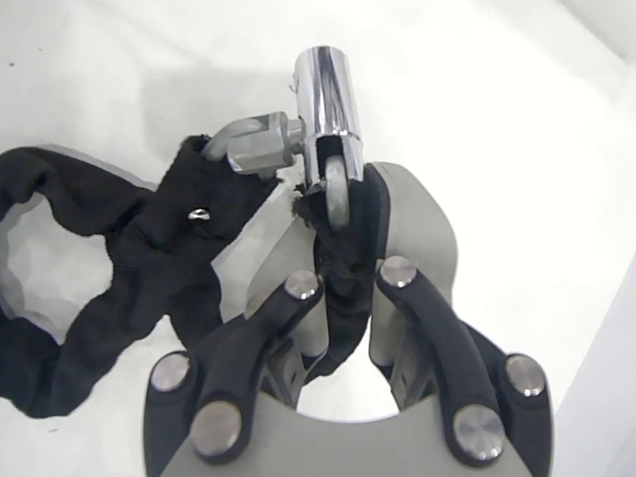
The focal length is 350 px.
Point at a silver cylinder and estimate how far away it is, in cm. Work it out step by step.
Position in the image: (320, 75)
Endpoints: (303, 120), (355, 113)
Size in pixels = √((355 - 303)² + (120 - 113)²) = 52 px
Physical size ≈ 1.6 cm
Depth = focal length × physical size / size in pixels = 350 × 1.6 / 52 = 10.8 cm
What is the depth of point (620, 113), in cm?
21.5
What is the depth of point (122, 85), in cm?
13.9
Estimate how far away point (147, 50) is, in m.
0.139
